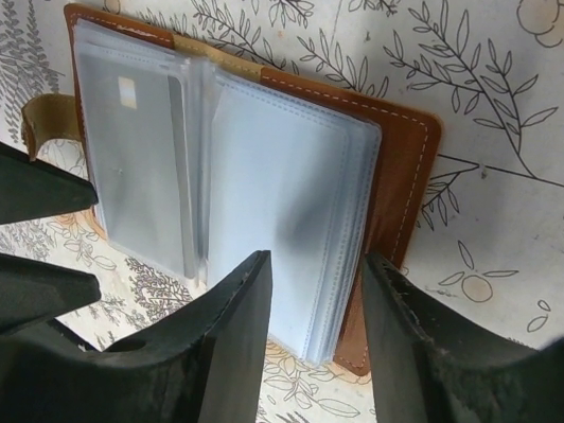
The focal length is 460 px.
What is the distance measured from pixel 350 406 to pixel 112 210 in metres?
0.134

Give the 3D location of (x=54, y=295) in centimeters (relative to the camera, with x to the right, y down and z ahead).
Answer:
(-7.9, 2.9, 16.6)

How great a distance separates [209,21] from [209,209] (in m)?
0.066

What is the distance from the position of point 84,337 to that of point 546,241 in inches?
11.83

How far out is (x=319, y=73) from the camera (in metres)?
0.137

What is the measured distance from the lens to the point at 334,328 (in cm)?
16.1

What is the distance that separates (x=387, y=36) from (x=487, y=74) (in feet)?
0.093

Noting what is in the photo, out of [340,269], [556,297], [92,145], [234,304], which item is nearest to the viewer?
[234,304]

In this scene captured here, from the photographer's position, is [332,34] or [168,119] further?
[168,119]

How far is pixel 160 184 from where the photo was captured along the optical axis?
0.602ft

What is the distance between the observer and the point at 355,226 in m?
0.139

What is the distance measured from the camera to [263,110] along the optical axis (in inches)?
5.64

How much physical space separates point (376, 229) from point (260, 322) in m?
0.046

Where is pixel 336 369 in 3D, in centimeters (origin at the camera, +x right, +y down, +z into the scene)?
(2.2, 6.3, 18.4)

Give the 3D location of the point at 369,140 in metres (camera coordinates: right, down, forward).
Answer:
(0.025, -0.020, 0.129)

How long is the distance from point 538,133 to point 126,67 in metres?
0.138

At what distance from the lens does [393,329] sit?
3.39 inches

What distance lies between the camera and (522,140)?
0.110 meters

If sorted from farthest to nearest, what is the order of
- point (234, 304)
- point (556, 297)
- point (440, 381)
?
point (556, 297) → point (234, 304) → point (440, 381)

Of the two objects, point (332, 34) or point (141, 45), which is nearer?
point (332, 34)

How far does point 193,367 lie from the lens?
6.4 centimetres

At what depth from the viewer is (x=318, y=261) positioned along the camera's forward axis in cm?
15.1

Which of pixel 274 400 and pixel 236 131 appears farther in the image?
pixel 274 400
